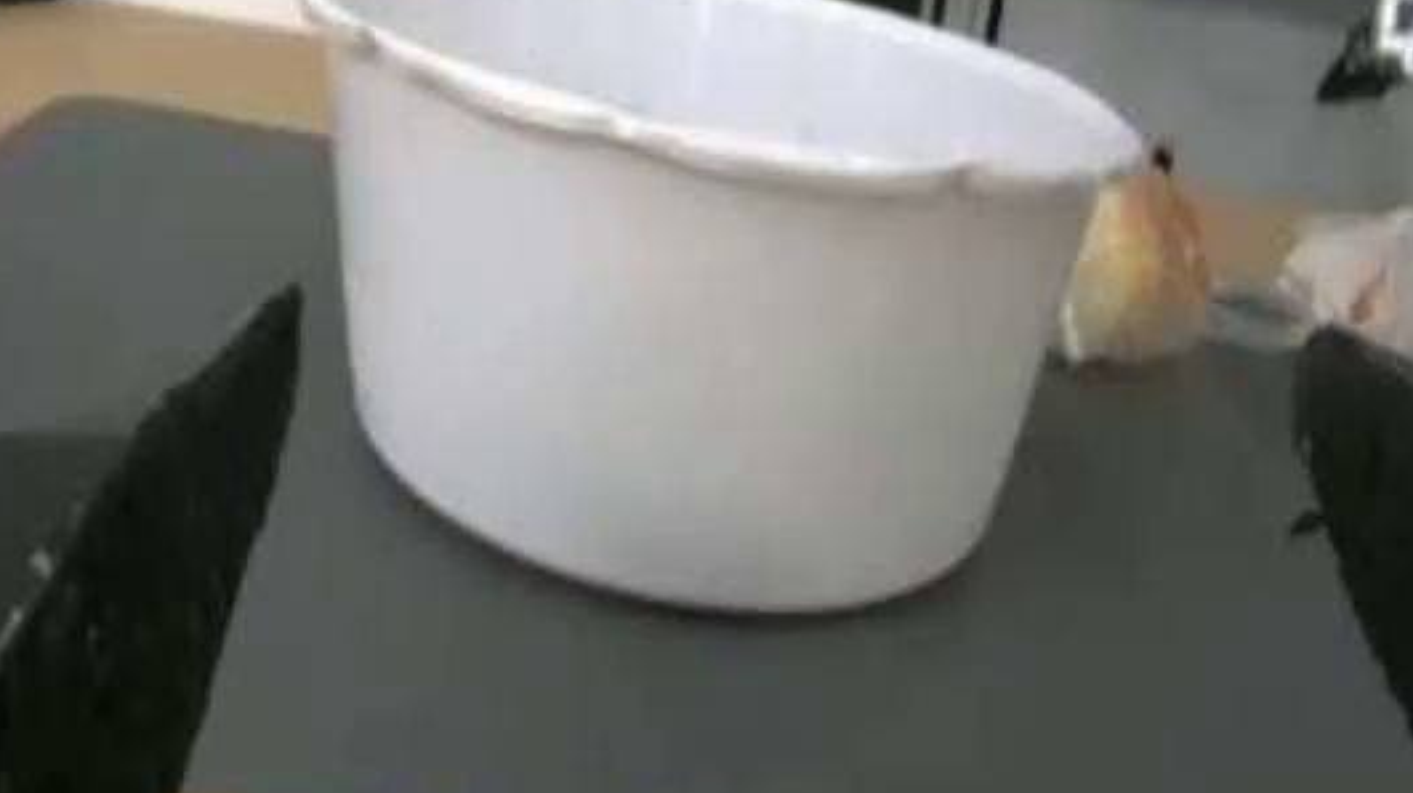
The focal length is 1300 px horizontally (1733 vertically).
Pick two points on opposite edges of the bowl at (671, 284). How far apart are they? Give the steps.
Physical size ≈ 17.4 cm
Edge pixels: (335, 221), (1044, 355)
Apparent size = √((1044 − 335)² + (355 − 221)²) = 722 px
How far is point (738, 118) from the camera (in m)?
0.444
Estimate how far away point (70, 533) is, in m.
0.089
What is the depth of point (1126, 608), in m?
0.343
